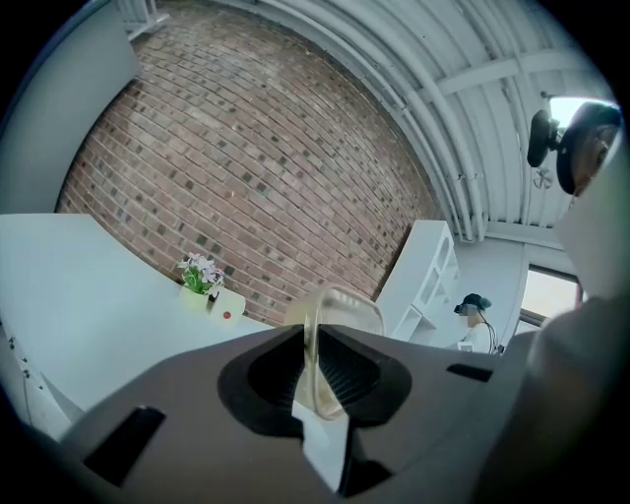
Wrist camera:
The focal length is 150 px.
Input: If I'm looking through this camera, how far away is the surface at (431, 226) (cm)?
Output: 94 centimeters
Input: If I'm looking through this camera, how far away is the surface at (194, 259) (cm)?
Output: 50 centimeters
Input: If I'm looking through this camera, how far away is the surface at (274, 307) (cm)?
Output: 77 centimeters
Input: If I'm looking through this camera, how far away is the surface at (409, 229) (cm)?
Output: 116 centimeters
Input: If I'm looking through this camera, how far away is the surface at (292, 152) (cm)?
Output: 67 centimeters
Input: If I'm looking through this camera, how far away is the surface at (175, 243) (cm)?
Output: 52 centimeters
